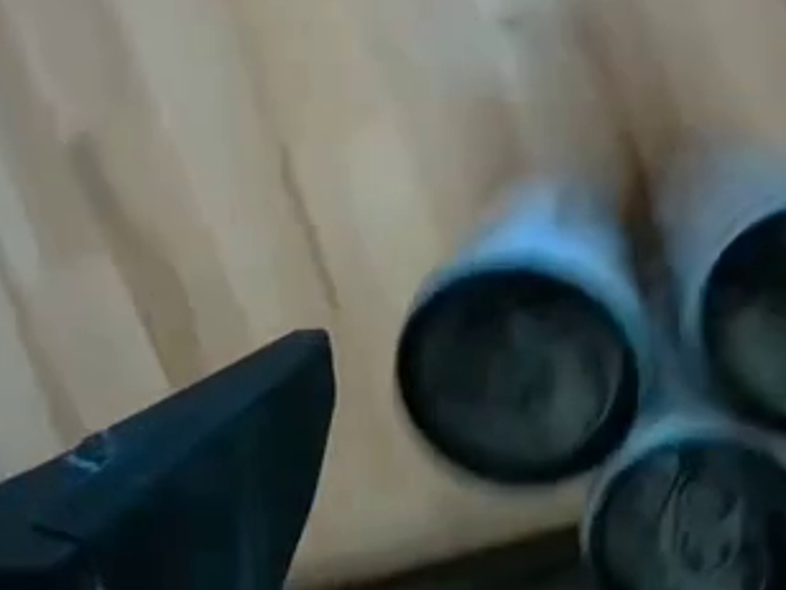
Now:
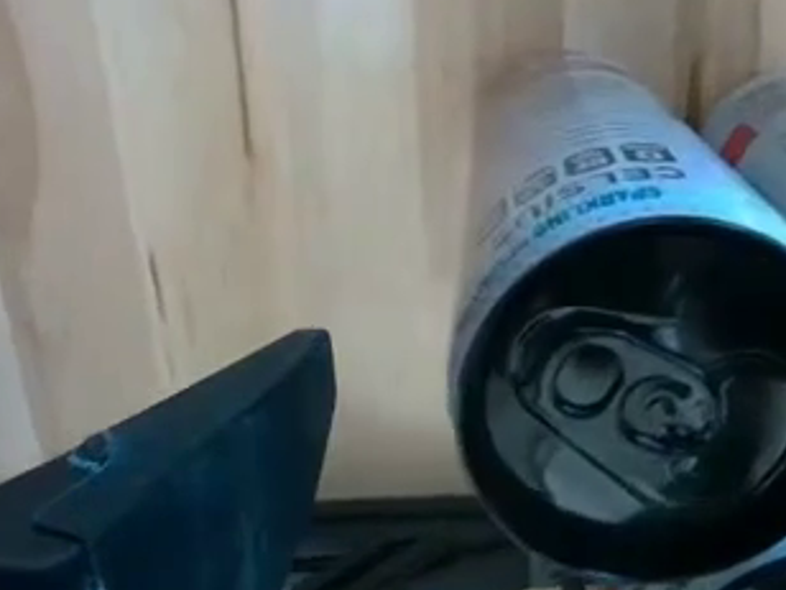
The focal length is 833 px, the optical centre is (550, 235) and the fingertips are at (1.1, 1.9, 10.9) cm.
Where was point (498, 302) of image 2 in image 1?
[401, 341]
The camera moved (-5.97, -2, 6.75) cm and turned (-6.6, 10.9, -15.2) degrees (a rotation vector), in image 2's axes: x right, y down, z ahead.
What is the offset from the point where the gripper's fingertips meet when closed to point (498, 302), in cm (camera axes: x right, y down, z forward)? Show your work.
Match in image 1: (401, 341)
Lens distortion: small
Corrected for the turn = (401, 341) rotated by (6.6, -10.9, 15.2) degrees = (221, 182)
Shift in x = 221 - 498 = -277 px
Pixels from centre = 221 - 550 = -329 px
Depth = (focal length × move right - pixels from centre × move ahead) / shift = (833 × (-5.97) - (-329) × 6.75) / (-277) = (-4973.01 - (-2220.75)) / (-277) = -2752.26 / (-277) = 9.9 cm
Right of the camera = (x - centre x) × depth / focal length = (498 - 550) × 9.9 / 833 = -0.6 cm
Down from the camera = (y - centre y) × depth / focal length = (302 - 235) × 9.9 / 833 = 0.8 cm
From the fingertips = (right, down, depth) - fingertips = (-0.6, 0.8, 9.9) - (1.1, 1.9, 10.9) = (-1.7, -1.1, -1.0) cm
Between the fingers? maybe
